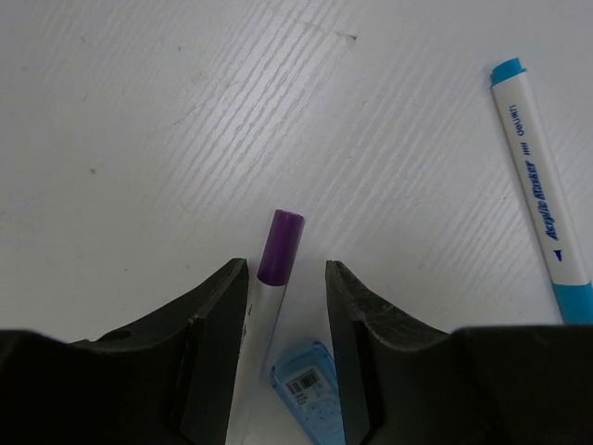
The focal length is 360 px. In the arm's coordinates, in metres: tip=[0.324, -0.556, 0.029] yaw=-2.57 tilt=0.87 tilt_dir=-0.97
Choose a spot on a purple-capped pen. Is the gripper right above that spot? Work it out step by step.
Purple-capped pen: pixel (281, 243)
Where the gripper would land: (284, 267)
Offset right in the image ≈ -0.002 m
Offset up in the image ≈ 0.011 m
Image right, in the arm's axes = (cos(yaw), sin(yaw)) = (cos(-2.57), sin(-2.57)) = (-0.841, -0.541)
Image up, in the arm's axes = (-sin(yaw), cos(yaw)) = (0.541, -0.841)
Move = offset right × image right + offset up × image up = -0.002 × (-0.841, -0.541) + 0.011 × (0.541, -0.841) = (0.008, -0.008) m
Goal = tip + move = (0.324, -0.556) + (0.008, -0.008) = (0.332, -0.564) m
Length of the move = √(0.008² + (-0.008)²) = 0.011 m
Lined up (within 0.02 m)? 0.011 < 0.02, so yes
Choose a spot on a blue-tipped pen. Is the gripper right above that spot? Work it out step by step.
Blue-tipped pen: pixel (543, 195)
Where the gripper would land: (284, 267)
Offset right in the image ≈ 0.102 m
Offset up in the image ≈ 0.029 m
Image right, in the arm's axes = (cos(yaw), sin(yaw)) = (cos(-2.57), sin(-2.57)) = (-0.841, -0.541)
Image up, in the arm's axes = (-sin(yaw), cos(yaw)) = (0.541, -0.841)
Move = offset right × image right + offset up × image up = 0.102 × (-0.841, -0.541) + 0.029 × (0.541, -0.841) = (-0.070, -0.080) m
Goal = tip + move = (0.324, -0.556) + (-0.070, -0.080) = (0.254, -0.636) m
Length of the move = √((-0.070)² + (-0.080)²) = 0.106 m
Lined up (within 0.02 m)? 0.106 ≥ 0.02, so no
